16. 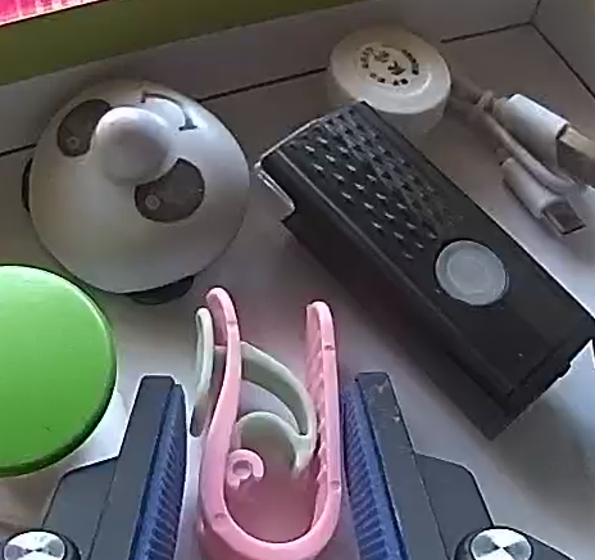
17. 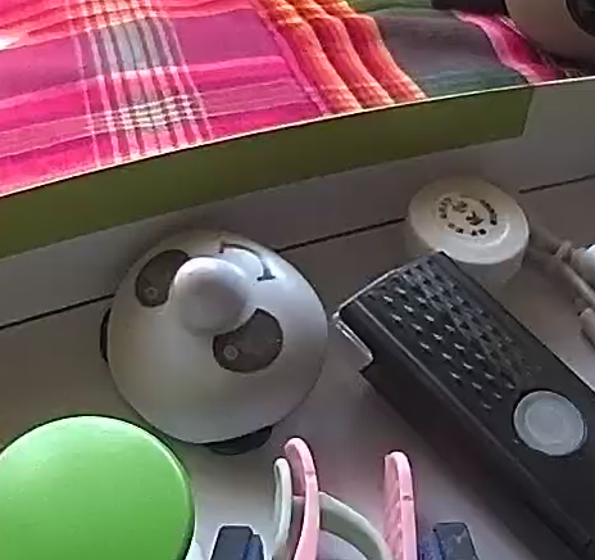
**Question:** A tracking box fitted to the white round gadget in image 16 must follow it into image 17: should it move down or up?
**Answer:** down

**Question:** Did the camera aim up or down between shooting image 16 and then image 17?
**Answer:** up

